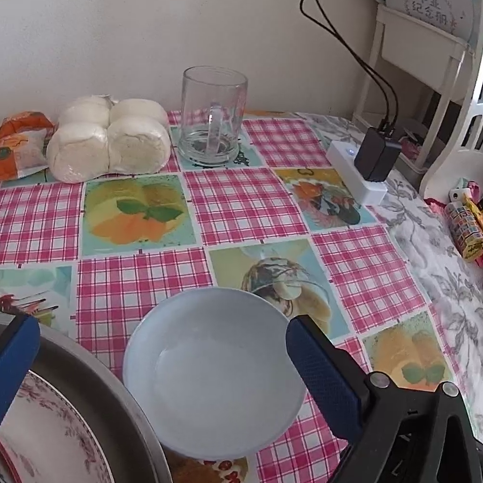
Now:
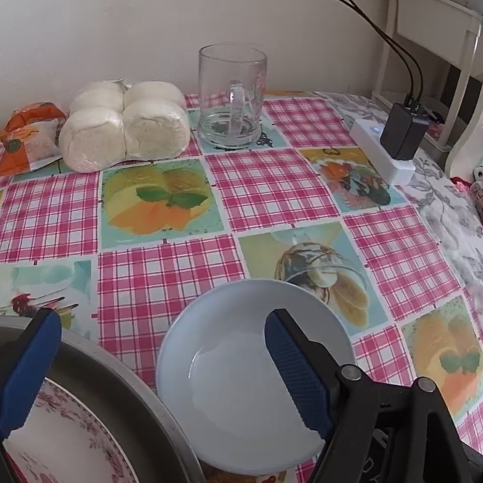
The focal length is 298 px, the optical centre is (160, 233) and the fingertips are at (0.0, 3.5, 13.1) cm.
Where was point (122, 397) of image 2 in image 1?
[96, 390]
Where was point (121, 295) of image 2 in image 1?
[98, 299]
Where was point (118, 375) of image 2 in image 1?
[93, 371]
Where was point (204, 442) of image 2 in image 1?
[168, 432]
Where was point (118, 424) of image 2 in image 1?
[91, 414]
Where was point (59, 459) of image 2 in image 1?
[37, 444]
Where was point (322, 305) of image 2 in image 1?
[280, 315]
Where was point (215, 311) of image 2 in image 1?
[179, 314]
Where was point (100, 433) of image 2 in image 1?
[75, 421]
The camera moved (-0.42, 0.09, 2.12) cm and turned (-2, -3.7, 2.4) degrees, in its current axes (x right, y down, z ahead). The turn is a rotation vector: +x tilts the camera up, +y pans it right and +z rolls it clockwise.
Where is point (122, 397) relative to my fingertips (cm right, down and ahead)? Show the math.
Same point in image 1: (96, 390)
Lens distortion: large, but it mostly cancels out here
Without the rotation = (96, 390) rotated by (2, 3.7, -2.4) degrees = (123, 377)
Disparity in y = 377 - 397 = -20 px
Pixels from centre = 377 - 233 = 144 px
Depth = (focal length * move down - pixels from centre * move ahead) / disparity = (298 * 0.09 - 144 * 2.12) / (-20) = (26.82 - 305.28) / (-20) = -278.46 / (-20) = 13.9 cm
Right of the camera: about -2.1 cm
Down from the camera: about 8.7 cm
From the fingertips = (right, down, depth) - fingertips = (-2.1, 8.7, 13.9) - (0.0, 3.5, 13.1) = (-2.1, 5.2, 0.8) cm
Would the fingertips close on that exact spot? no
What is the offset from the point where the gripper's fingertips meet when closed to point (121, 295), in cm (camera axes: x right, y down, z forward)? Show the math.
Same point in image 1: (98, 299)
Lens distortion: small
Without the rotation = (98, 299) rotated by (2, 3.7, -2.4) degrees = (121, 290)
Disparity in y = 290 - 295 = -5 px, too small to triangulate
Depth: about 23.6 cm
Right of the camera = (x - centre x) * depth / focal length = (121 - 160) * 23.6 / 298 = -3.1 cm
Down from the camera = (y - centre y) * depth / focal length = (295 - 233) * 23.6 / 298 = 4.9 cm
From the fingertips = (right, down, depth) - fingertips = (-3.1, 4.9, 23.6) - (0.0, 3.5, 13.1) = (-3.1, 1.4, 10.5) cm
Would the fingertips close on that exact spot? no
